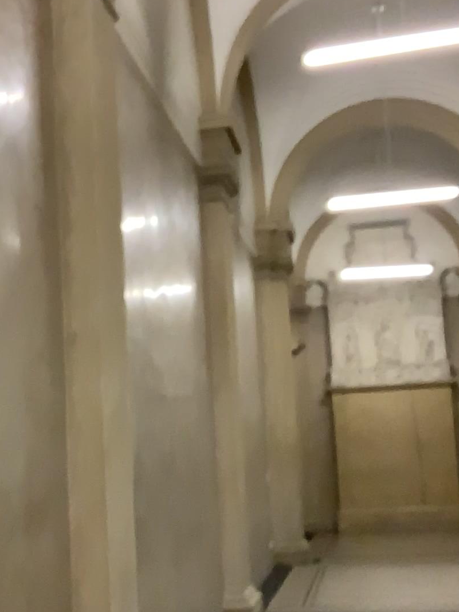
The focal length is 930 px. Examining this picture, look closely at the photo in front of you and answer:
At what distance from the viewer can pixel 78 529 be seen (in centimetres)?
425

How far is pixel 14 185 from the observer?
3919 millimetres

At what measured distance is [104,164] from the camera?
463 cm

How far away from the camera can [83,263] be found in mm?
4440

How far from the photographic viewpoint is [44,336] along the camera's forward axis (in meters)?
4.11

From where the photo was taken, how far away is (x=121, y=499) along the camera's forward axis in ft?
14.9

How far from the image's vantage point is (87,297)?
14.5 ft

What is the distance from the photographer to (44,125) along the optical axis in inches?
171
